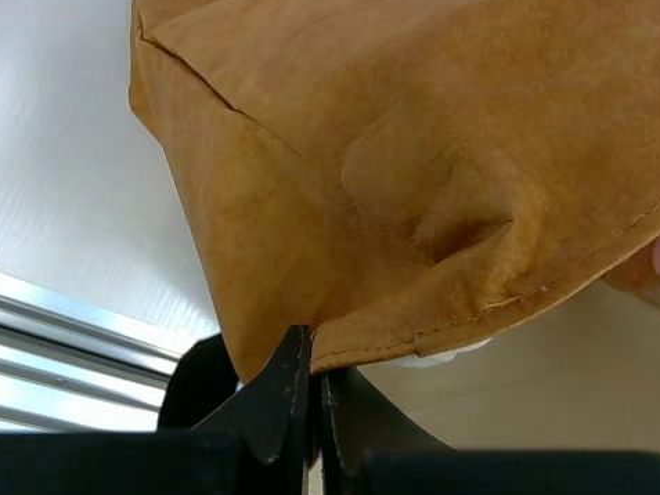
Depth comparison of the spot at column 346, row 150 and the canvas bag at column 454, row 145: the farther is the spot at column 346, row 150.
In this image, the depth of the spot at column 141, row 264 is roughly 13.4 inches.
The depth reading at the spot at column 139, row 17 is 11.0 inches.
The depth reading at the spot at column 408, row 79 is 5.5 inches.
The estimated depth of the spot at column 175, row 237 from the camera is 13.5 inches.
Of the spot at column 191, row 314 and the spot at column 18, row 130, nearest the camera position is the spot at column 18, row 130.
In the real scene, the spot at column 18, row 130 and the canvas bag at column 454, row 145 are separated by 10.3 inches, point to point.
